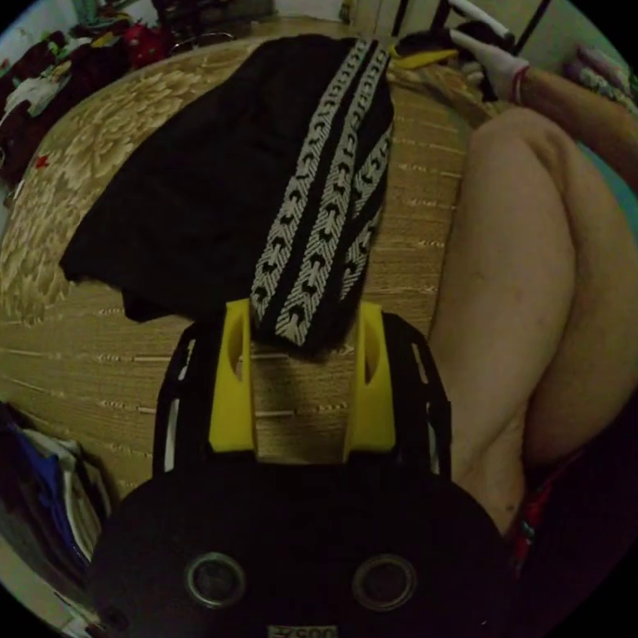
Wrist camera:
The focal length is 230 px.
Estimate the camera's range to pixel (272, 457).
Pixel (272, 457) has a depth from the camera of 29.4 cm.
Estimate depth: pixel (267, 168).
The range from the camera to pixel (267, 168) is 31.0 cm.
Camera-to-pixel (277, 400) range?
The distance between the lens and pixel (277, 400) is 30.3 cm.
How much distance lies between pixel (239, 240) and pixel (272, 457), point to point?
Going straight from pixel (239, 240) to pixel (272, 457) covers 31.3 cm.
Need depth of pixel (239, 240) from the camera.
The camera sees pixel (239, 240) at a depth of 29.8 cm.
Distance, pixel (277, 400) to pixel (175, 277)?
The vector from pixel (277, 400) to pixel (175, 277) has a length of 22.9 cm.
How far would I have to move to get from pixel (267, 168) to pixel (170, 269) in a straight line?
The segment joining pixel (267, 168) and pixel (170, 269) has a length of 21.3 cm.
